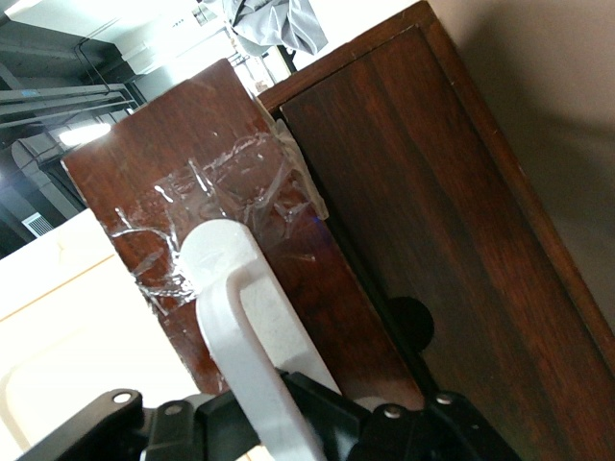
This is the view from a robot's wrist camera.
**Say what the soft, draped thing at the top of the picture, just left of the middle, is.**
grey fabric

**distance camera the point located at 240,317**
~4.5 inches

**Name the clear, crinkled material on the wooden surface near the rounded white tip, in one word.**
plastic

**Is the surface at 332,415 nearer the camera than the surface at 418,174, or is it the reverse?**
the surface at 332,415

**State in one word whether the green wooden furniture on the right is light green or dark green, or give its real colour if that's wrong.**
brown

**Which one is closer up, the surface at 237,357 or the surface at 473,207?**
the surface at 237,357

